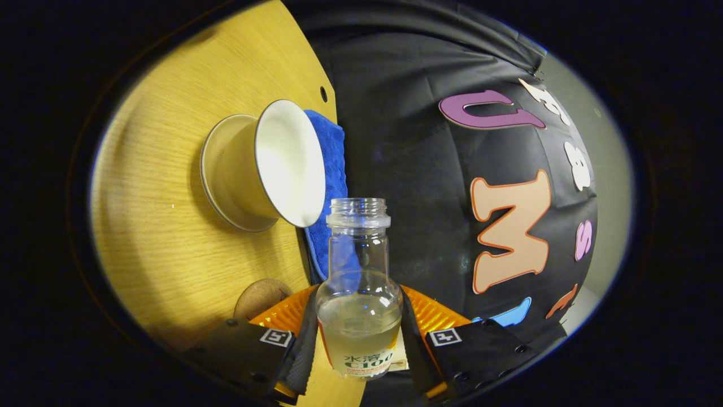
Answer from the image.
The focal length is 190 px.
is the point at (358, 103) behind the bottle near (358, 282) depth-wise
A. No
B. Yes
B. Yes
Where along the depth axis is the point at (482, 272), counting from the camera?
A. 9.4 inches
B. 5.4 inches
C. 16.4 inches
C. 16.4 inches
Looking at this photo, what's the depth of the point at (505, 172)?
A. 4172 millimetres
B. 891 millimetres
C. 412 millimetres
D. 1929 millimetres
C. 412 millimetres
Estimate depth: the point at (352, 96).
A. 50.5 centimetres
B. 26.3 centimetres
A. 50.5 centimetres
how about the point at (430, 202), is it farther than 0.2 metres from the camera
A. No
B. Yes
B. Yes
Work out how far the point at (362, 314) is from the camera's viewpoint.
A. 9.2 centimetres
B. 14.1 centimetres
A. 9.2 centimetres
